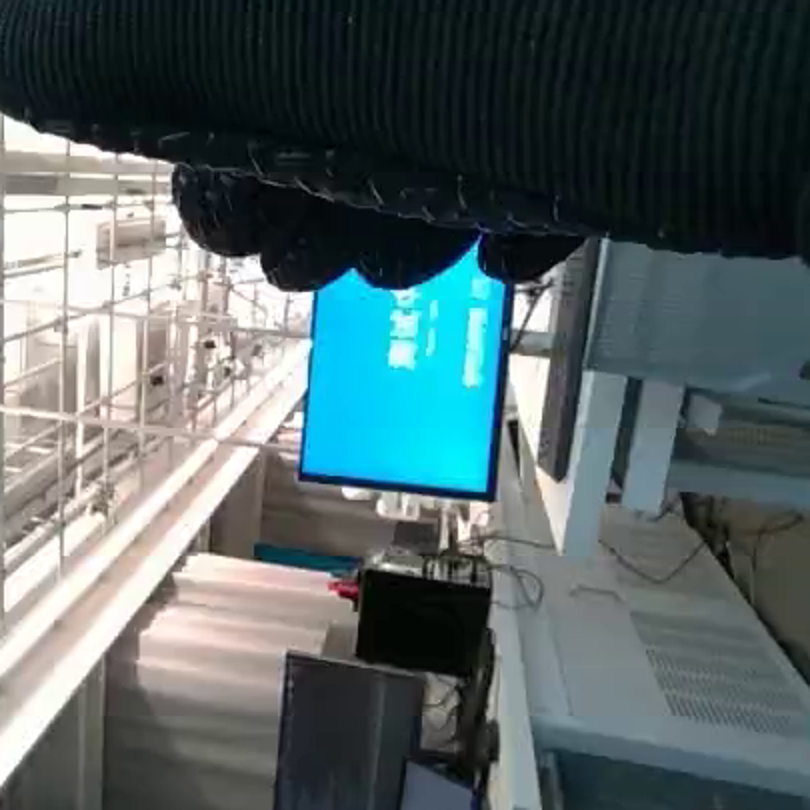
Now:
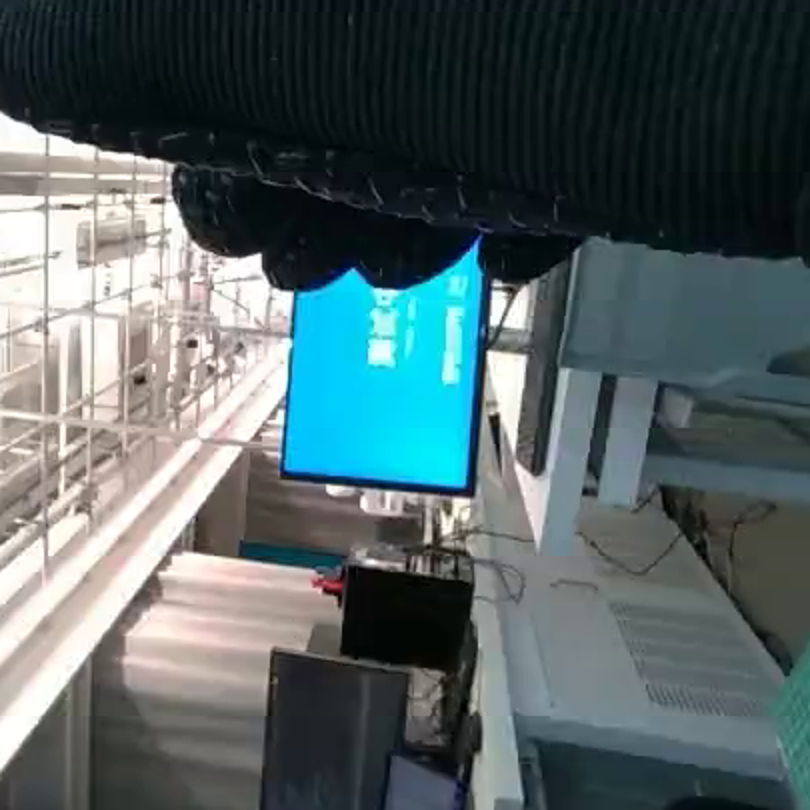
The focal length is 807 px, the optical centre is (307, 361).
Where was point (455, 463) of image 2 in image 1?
[475, 466]
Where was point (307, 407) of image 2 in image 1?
[325, 408]
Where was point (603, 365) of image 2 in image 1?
[628, 368]
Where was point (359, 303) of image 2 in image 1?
[379, 304]
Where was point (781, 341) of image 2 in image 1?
out of view
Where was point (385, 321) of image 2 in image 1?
[406, 322]
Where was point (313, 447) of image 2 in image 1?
[331, 449]
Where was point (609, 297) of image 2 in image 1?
[636, 299]
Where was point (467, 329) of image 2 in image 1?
[489, 331]
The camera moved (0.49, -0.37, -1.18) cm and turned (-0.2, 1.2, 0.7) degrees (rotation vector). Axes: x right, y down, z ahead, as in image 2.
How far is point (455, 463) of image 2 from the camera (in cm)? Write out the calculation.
Same point in image 1: (475, 466)
Lens distortion: small
Without the rotation = (475, 466) rotated by (0.2, -1.2, -0.7) degrees = (459, 461)
Disparity in x = 459 - 455 = 4 px, too small to triangulate
Depth by eye ≈ 136.1 cm
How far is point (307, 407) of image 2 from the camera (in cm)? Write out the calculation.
Same point in image 1: (325, 408)
Lens distortion: small
Without the rotation = (325, 408) rotated by (0.2, -1.2, -0.7) degrees = (309, 405)
Disparity in x = 309 - 307 = 2 px, too small to triangulate
Depth by eye ≈ 139.0 cm
